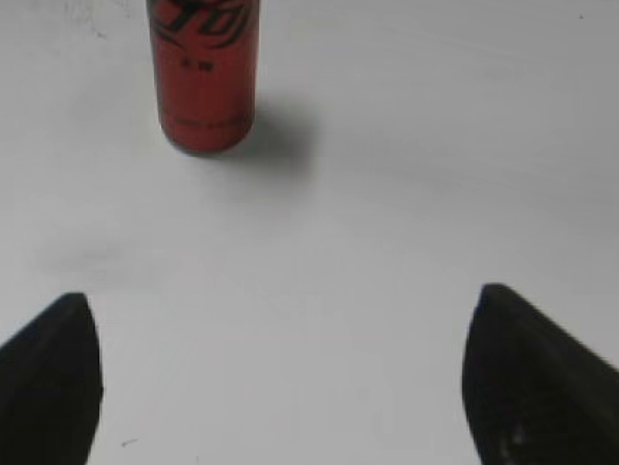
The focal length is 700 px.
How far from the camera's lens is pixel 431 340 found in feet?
1.15

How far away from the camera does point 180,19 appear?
1.011 feet

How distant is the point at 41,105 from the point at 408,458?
274mm

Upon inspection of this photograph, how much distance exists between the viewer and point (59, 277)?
0.35m

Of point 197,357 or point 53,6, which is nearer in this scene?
point 197,357

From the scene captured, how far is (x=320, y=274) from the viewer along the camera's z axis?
36.3 centimetres

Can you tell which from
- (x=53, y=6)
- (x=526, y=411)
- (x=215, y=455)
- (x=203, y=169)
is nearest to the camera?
(x=526, y=411)

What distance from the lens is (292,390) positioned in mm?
330

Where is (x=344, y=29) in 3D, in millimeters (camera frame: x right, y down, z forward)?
(23, -133, 457)

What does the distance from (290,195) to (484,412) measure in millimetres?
279

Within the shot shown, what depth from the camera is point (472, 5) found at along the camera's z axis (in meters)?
0.48

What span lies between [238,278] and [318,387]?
0.07 metres

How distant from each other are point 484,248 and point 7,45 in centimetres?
30.3

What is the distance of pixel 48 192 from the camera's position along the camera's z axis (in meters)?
0.37

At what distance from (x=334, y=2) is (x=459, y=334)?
9.54 inches

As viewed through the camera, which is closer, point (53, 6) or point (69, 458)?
point (69, 458)

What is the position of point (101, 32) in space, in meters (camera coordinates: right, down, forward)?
(-0.130, -0.125, 0.434)

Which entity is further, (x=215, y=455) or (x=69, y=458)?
(x=215, y=455)

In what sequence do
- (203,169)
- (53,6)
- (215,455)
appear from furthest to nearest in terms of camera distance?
1. (53,6)
2. (203,169)
3. (215,455)

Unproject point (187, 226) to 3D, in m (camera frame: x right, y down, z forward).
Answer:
(-0.064, -0.003, 0.369)

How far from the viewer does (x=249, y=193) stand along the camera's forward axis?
384 millimetres

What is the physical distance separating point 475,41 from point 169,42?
0.742ft

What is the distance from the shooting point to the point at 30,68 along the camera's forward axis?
1.355ft
